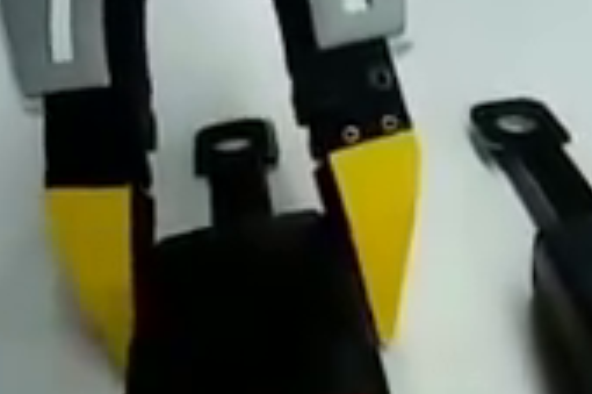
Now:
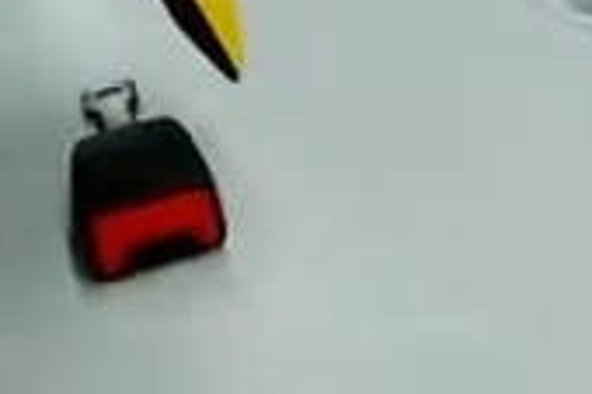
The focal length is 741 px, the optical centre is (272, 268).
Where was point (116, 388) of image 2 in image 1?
out of view
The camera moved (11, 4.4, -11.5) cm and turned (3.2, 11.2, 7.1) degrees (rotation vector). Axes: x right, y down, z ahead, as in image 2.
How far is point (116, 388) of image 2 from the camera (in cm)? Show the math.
In image 1: out of view, so can't triangulate
Depth by eye ≈ 21.7 cm
